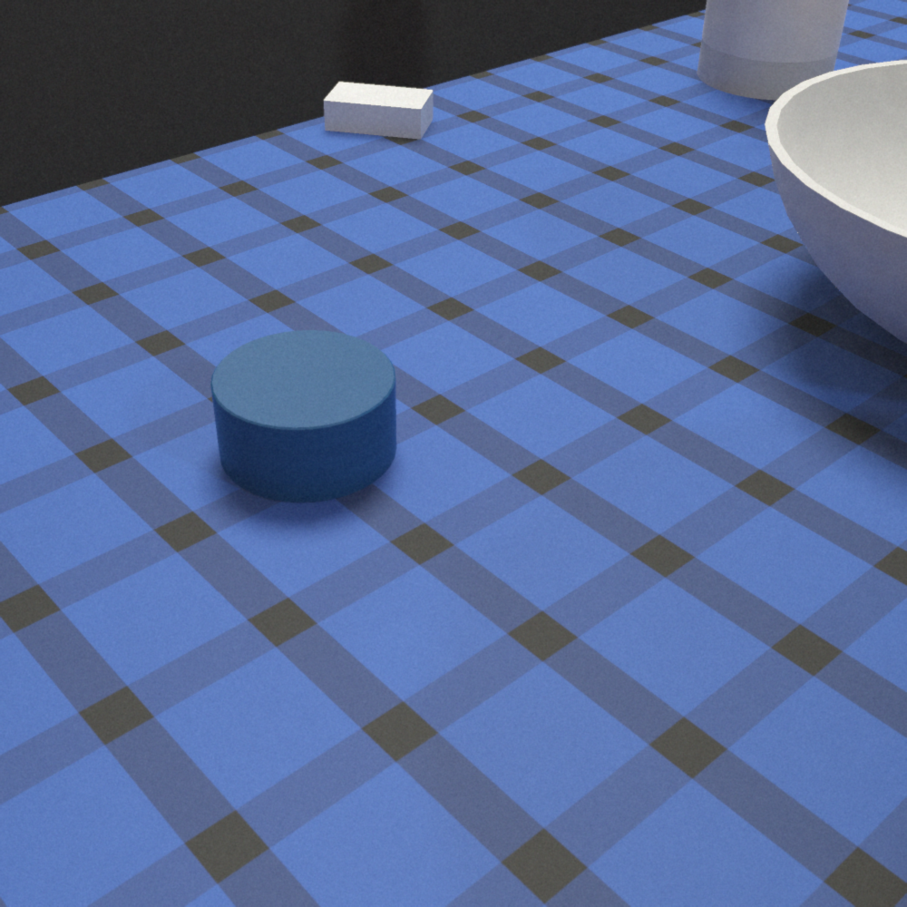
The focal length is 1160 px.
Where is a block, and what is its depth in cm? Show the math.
Position in the image: (378, 110)
Edges: (324, 105), (432, 115)
Size in the image = sqrt((432 - 324)^2 + (115 - 105)^2) = 108 px
Physical size ≈ 4.0 cm
Distance from the camera = focal length * physical size / size in the image = 1160 * 4.0 / 108 = 43.0 cm
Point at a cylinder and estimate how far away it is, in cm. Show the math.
Position in the image: (305, 415)
Edges: (214, 416), (395, 416)
Size in the image = 395 - 214 = 181 px
Physical size ≈ 3.9 cm
Distance from the camera = focal length * physical size / size in the image = 1160 * 3.9 / 181 = 25.0 cm
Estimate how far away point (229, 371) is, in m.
0.259
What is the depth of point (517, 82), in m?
0.479
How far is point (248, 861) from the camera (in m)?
0.182
